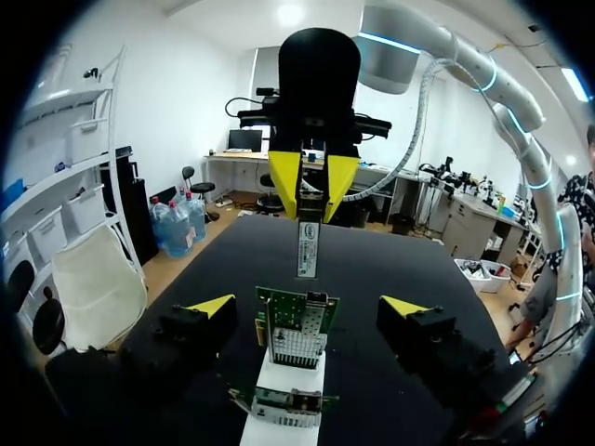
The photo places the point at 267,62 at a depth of 226.6 cm.
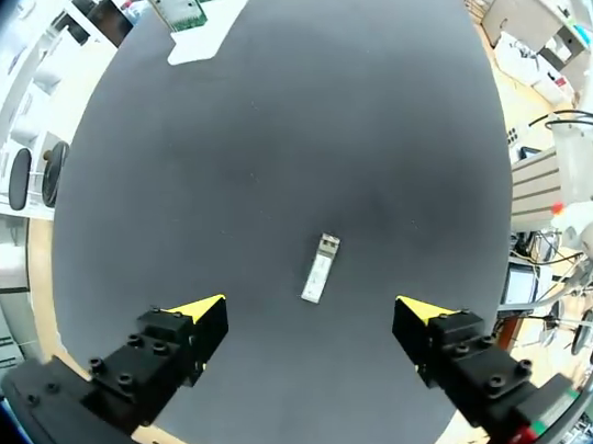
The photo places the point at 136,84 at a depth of 24.1 cm.
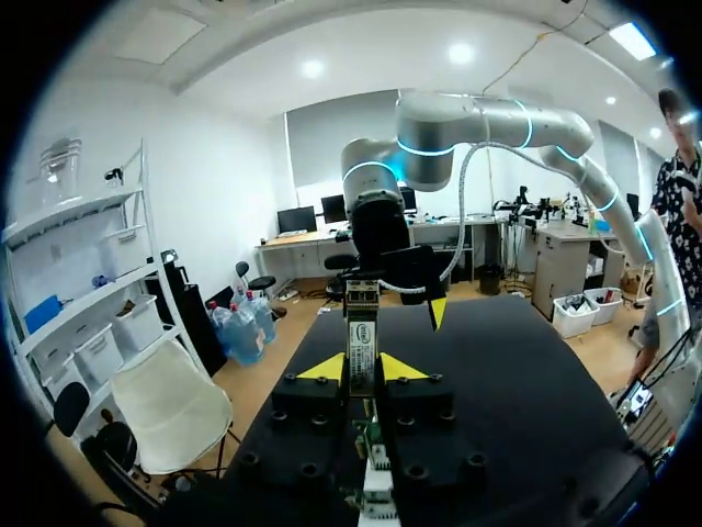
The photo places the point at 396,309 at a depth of 71.6 cm.
